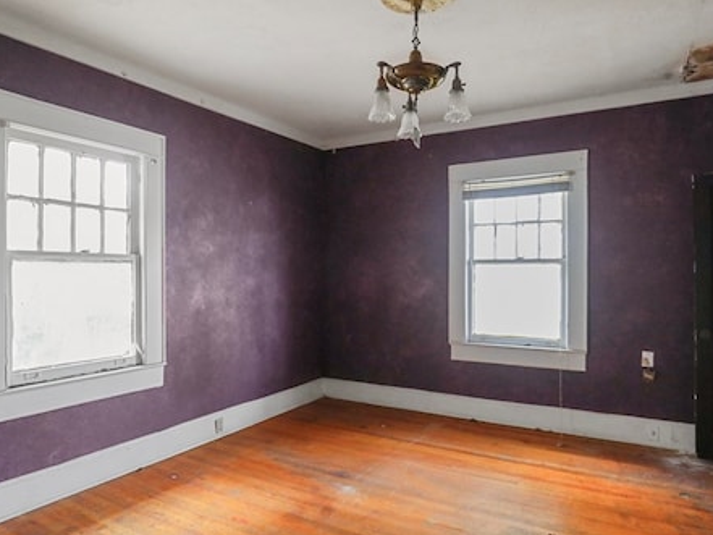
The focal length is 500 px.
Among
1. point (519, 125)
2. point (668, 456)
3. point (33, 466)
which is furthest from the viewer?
point (519, 125)

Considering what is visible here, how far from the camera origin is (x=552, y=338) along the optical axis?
163 inches

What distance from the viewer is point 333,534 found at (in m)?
2.55

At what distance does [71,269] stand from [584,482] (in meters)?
3.49

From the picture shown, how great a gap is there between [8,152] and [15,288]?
0.76 metres

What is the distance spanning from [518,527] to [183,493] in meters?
1.94

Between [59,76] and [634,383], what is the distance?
447 cm

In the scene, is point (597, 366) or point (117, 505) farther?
point (597, 366)

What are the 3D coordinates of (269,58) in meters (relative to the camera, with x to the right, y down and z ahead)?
(-0.56, -1.35, 3.23)

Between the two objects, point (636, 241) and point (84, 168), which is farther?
point (636, 241)

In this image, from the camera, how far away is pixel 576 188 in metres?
3.98

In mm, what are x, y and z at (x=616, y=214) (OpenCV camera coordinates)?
(2052, -419, 3845)

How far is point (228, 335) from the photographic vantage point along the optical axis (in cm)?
415

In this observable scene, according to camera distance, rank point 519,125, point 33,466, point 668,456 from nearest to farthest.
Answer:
point 33,466 < point 668,456 < point 519,125

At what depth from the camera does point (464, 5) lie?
8.29 ft

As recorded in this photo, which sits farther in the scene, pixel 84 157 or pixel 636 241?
pixel 636 241

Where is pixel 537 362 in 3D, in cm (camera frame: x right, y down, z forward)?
(152, 80, 412)

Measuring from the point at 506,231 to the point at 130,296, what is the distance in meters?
3.06

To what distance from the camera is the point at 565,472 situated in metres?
3.27

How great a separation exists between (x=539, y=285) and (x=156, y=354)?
121 inches

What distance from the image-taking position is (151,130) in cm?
351

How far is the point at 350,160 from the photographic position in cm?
511

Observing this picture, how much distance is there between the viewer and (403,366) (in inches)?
189
